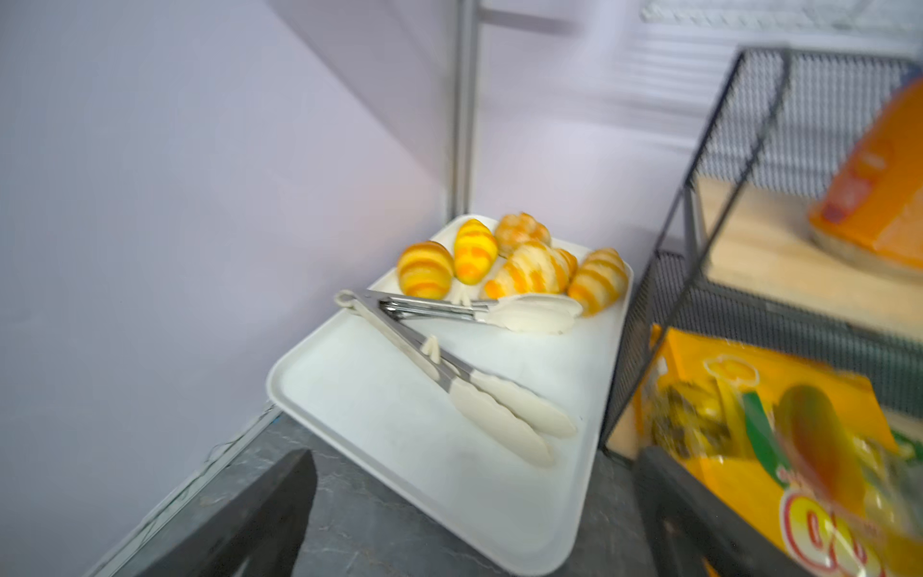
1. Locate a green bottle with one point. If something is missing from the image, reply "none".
none
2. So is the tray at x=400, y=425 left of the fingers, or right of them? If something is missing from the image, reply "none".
Left
